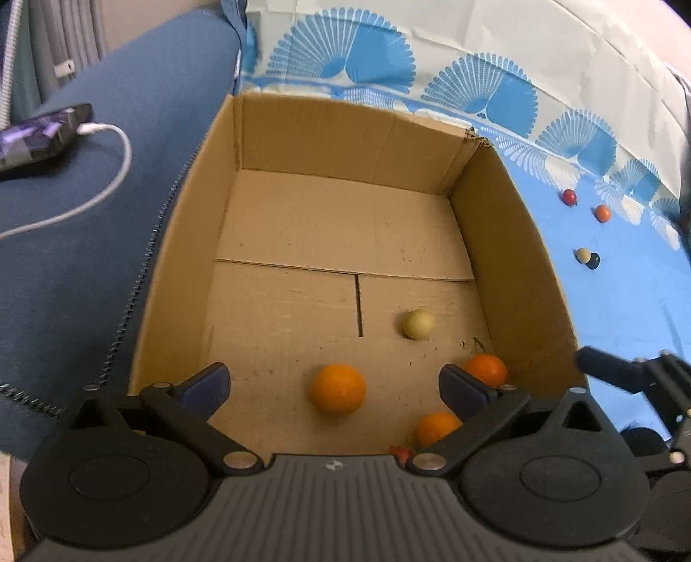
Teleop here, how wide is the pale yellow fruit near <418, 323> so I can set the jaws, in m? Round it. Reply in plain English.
The breadth of the pale yellow fruit near <418, 323> is about 0.03 metres.
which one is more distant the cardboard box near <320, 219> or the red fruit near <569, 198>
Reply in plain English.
As for the cardboard box near <320, 219> and the red fruit near <569, 198>, the farther away is the red fruit.
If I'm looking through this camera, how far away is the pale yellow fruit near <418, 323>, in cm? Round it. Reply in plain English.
The pale yellow fruit near <418, 323> is at a depth of 27 centimetres.
